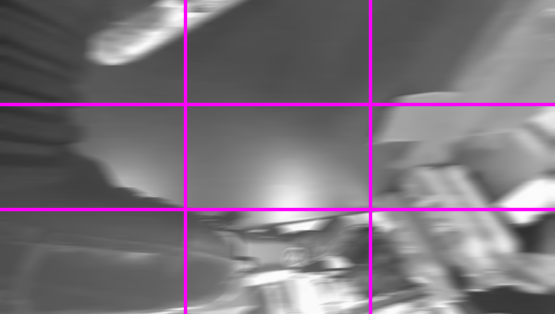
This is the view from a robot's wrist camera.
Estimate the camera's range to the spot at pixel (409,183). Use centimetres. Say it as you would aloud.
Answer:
Seventy-five centimetres.
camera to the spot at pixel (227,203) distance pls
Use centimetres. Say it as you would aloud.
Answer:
Sixty-five centimetres.
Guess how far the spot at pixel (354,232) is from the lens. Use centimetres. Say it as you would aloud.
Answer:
One hundred centimetres.
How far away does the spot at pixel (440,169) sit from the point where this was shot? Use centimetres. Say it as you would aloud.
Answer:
Seventy-eight centimetres.
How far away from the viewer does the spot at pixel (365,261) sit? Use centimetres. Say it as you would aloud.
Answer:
Ninety-nine centimetres.
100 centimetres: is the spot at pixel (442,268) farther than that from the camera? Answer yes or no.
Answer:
No.
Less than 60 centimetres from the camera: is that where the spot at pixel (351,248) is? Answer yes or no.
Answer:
No.
